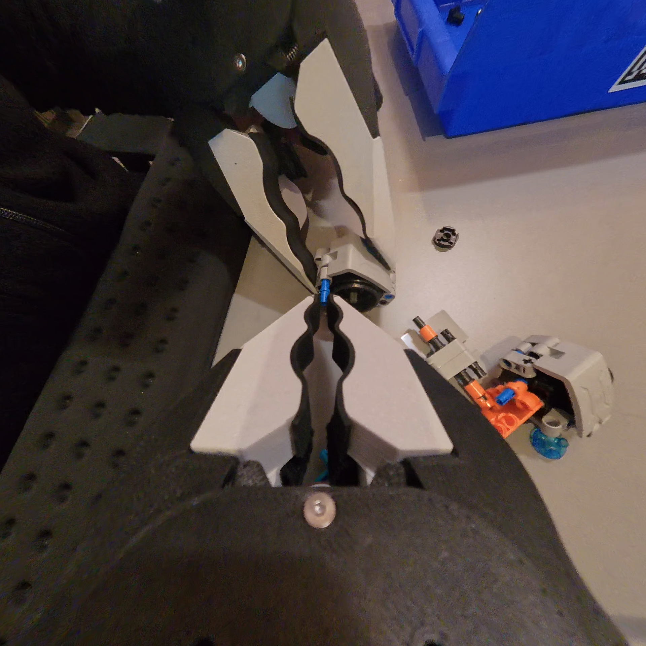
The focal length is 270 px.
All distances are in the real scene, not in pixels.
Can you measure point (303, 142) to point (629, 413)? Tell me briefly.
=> I get 0.247 m.
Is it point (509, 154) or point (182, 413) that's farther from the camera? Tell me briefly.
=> That would be point (509, 154).
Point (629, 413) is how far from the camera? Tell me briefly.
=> About 0.147 m.
